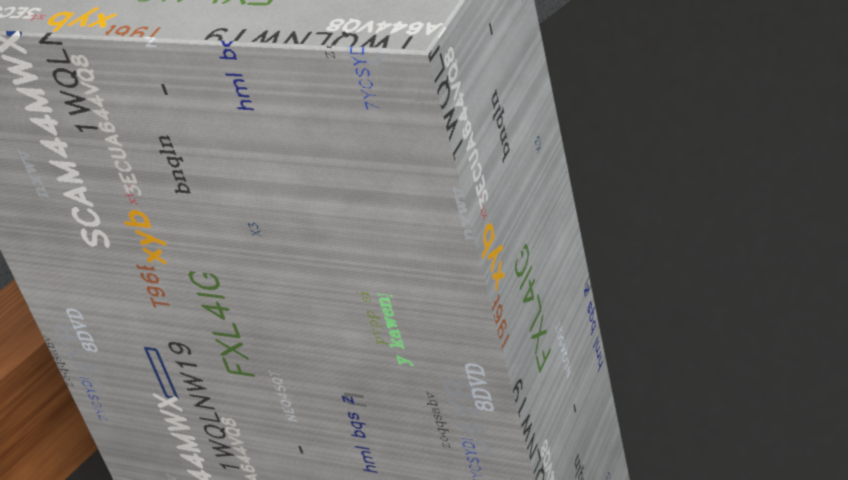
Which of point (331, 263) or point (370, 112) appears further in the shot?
point (331, 263)

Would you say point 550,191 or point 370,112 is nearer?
point 370,112

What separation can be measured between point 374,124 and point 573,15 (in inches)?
15.92

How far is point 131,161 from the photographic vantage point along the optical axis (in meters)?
0.41

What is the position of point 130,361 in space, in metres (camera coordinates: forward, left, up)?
(0.473, 0.087, -0.036)

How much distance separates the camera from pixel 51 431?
22.59 inches

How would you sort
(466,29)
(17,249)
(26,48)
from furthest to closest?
(17,249) → (26,48) → (466,29)

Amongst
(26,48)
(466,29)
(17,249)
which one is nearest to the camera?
(466,29)

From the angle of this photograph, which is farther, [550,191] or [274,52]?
[550,191]

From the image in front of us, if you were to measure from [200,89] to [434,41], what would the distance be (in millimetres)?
65

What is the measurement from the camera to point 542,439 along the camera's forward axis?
436mm

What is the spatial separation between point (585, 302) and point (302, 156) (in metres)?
0.11

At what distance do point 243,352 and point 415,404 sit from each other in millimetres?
52

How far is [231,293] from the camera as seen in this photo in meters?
0.43

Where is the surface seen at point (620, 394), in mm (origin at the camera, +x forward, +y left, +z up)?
(558, -68, -54)

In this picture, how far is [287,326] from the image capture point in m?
0.43

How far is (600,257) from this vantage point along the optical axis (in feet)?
2.02

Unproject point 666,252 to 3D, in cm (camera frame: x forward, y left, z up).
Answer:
(61.1, -9.3, -0.5)

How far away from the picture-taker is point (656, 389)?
55.6 centimetres

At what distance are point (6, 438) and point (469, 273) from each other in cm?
23.8

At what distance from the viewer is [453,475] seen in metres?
0.45

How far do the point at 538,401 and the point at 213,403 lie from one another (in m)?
0.10

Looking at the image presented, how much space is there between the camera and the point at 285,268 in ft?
1.37
